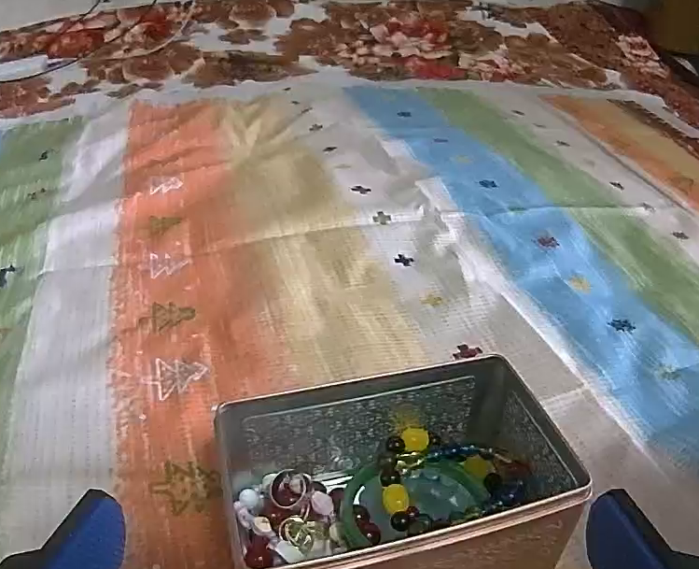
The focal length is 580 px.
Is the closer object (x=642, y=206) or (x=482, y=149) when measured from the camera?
(x=642, y=206)

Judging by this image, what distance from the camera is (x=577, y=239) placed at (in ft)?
1.706

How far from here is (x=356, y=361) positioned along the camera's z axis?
0.365m

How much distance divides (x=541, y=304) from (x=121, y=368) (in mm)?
311

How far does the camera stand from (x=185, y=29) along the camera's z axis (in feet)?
3.229

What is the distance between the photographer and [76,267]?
43.7 cm

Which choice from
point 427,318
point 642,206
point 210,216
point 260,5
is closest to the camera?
point 427,318

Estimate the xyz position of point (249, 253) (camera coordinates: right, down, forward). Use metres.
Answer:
(-0.081, -0.026, 0.464)

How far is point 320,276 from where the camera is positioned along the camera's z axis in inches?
17.51

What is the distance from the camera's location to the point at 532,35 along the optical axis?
1109 millimetres

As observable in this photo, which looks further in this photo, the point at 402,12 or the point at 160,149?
the point at 402,12

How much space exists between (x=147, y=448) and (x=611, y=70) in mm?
1162

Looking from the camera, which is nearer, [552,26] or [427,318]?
[427,318]

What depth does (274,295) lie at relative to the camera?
1.373 feet

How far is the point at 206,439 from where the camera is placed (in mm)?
306

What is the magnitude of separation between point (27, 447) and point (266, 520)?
151 millimetres

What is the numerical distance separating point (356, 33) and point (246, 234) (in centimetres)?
69.5

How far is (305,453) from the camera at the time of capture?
0.891ft

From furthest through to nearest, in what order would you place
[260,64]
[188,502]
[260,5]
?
[260,5] → [260,64] → [188,502]

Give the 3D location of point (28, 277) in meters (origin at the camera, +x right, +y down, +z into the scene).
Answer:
(-0.264, -0.011, 0.421)

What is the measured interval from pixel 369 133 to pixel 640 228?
334mm

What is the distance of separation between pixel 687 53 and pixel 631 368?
111.2 centimetres

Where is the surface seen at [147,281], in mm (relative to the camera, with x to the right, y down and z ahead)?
(-156, -4, 428)
